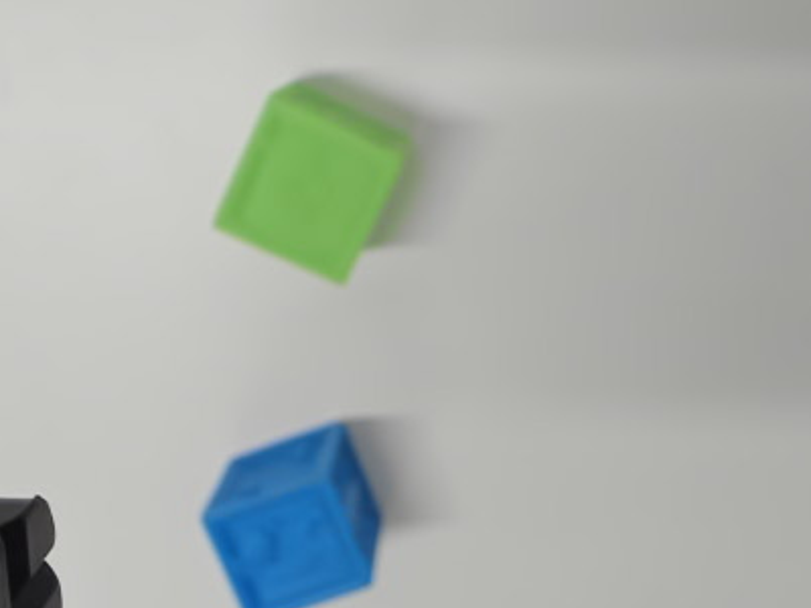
For the smaller-looking blue cube at x=292, y=523, the width is 73 mm.
The green cube at x=313, y=181 lies at roughly 375 mm from the camera.
The distance from the smaller-looking blue cube at x=292, y=523 to the green cube at x=313, y=181 is 137 mm.
